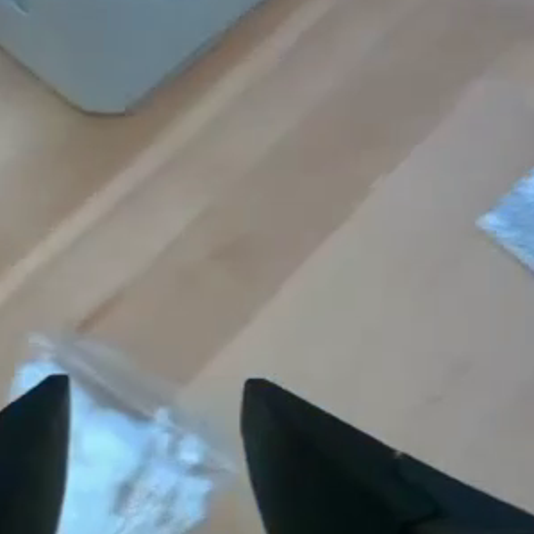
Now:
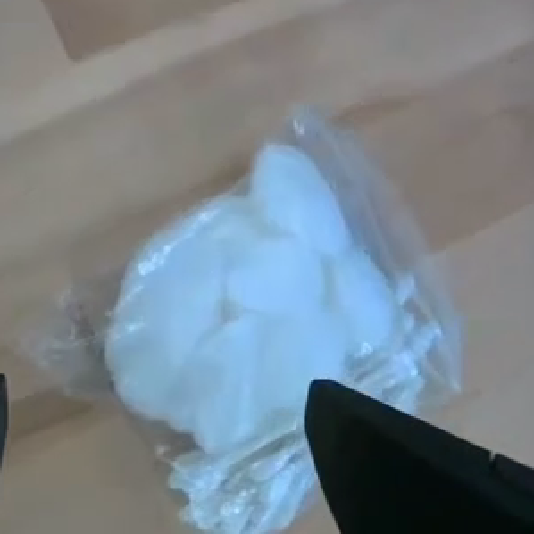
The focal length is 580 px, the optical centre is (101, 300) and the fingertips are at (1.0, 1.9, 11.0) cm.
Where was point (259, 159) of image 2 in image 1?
[13, 382]
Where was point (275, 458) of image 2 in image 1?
out of view
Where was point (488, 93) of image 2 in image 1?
[190, 252]
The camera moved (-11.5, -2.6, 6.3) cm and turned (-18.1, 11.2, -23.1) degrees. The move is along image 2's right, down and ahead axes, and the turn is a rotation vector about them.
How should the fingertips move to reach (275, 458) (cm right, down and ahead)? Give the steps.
Match in image 1: out of view, so can't triangulate
Depth: about 15.4 cm
Right of the camera = (x - centre x) * depth / focal length = (275 - 101) * 15.4 / 580 = 4.6 cm
Down from the camera = (y - centre y) * depth / focal length = (458 - 300) * 15.4 / 580 = 4.2 cm
From the fingertips = (right, down, depth) - fingertips = (4.6, 4.2, 15.4) - (1.0, 1.9, 11.0) = (3.6, 2.3, 4.4) cm
If I closed now, would that point be between the fingertips? no
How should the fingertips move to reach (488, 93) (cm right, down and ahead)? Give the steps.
Match in image 1: (190, 252)
Lens distortion: small
Without the rotation = (190, 252) rotated by (18.1, -11.2, 23.1) degrees = (131, 82)
Disparity in x = 131 - 488 = -357 px
Pixels from centre = 131 - 101 = 30 px
Depth = (focal length * move right - pixels from centre * move ahead) / disparity = (580 * (-11.5) - 30 * 6.3) / (-357) = (-6670 - 189) / (-357) = -6859 / (-357) = 19.2 cm
Right of the camera: about 13.0 cm
Down from the camera: about -6.9 cm
From the fingertips = (right, down, depth) - fingertips = (13.0, -6.9, 19.2) - (1.0, 1.9, 11.0) = (12.0, -8.8, 8.2) cm
If I closed now, would that point be between the fingertips? no
